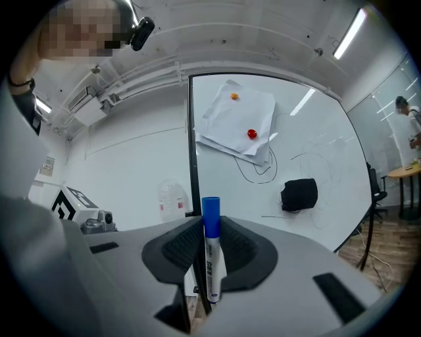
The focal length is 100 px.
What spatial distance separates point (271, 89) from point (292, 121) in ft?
0.610

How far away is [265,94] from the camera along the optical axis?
31.7cm

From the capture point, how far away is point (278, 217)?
0.222m

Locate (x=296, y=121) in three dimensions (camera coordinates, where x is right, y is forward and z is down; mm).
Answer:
(326, 296, -179)

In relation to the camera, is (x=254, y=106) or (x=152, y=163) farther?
(x=152, y=163)

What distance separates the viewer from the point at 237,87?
33.7cm

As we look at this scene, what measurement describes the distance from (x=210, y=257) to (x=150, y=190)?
132.4 centimetres

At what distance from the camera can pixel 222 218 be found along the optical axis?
3.84 inches

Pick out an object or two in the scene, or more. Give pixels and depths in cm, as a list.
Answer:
- blue cap [211, 218]: 9.9 cm

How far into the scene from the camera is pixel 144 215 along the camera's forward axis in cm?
104.0

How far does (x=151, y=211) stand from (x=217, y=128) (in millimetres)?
1266

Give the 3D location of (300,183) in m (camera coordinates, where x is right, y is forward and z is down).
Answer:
(0.228, 0.201, 0.042)

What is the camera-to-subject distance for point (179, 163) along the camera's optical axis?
1.241m

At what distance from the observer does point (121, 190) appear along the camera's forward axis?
115.2 cm

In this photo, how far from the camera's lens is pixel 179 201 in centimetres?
98.3

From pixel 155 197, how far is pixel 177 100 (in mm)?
1685

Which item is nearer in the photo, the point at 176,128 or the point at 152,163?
the point at 152,163

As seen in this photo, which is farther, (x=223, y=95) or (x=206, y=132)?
(x=223, y=95)
